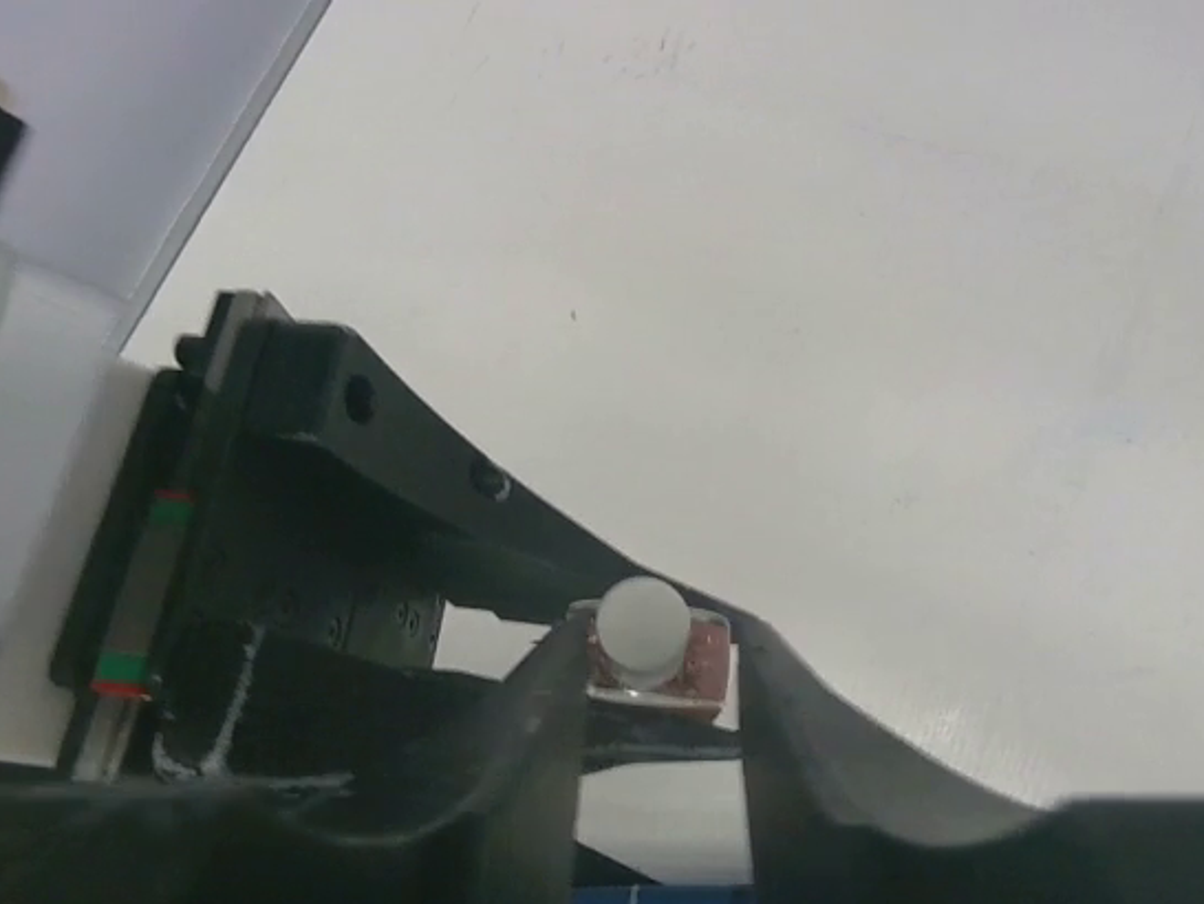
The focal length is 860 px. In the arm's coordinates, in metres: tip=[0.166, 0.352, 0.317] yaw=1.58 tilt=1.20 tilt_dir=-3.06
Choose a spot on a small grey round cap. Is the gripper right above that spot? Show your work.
Small grey round cap: pixel (645, 616)
Going straight down, the gripper lands at: (778, 757)
Error right in the image ≈ -0.002 m
Error up in the image ≈ 0.003 m
Image right, in the arm's axes = (cos(yaw), sin(yaw)) = (cos(1.58), sin(1.58)) = (-0.009, 1.000)
Image up, in the arm's axes = (-sin(yaw), cos(yaw)) = (-1.000, -0.009)
Move = error right × image right + error up × image up = -0.002 × (-0.009, 1.000) + 0.003 × (-1.000, -0.009) = (-0.003, -0.002) m
Target = tip + move = (0.166, 0.352) + (-0.003, -0.002) = (0.163, 0.350) m
Distance to move = √((-0.003)² + (-0.002)²) = 0.004 m
Lined up (within 0.02 m)? 0.004 < 0.02, so yes
